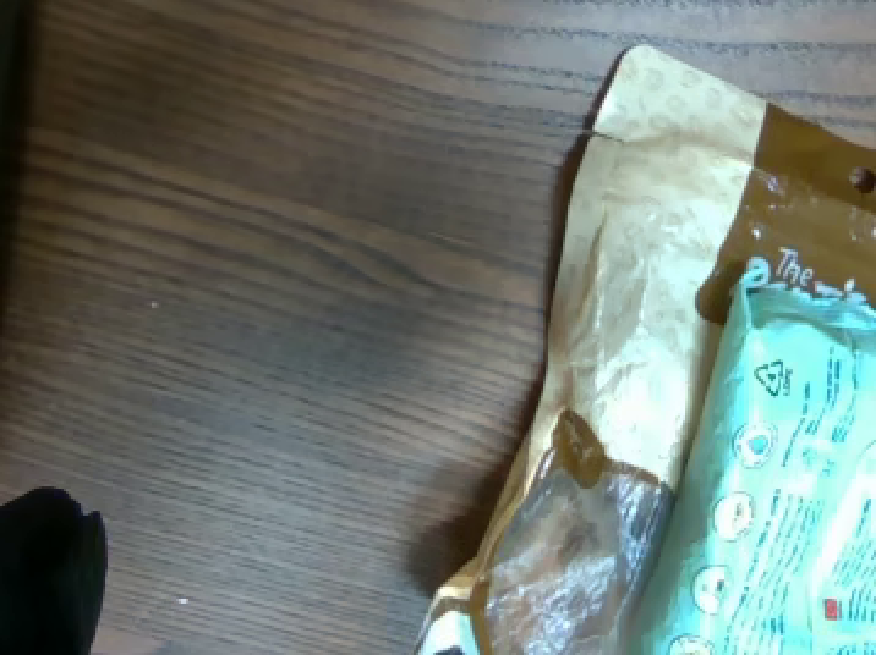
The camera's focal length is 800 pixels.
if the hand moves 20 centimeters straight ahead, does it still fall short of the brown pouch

no

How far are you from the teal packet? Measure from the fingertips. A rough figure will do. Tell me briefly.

14 centimeters.

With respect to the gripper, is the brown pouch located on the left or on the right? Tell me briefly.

Right, judging by the image.

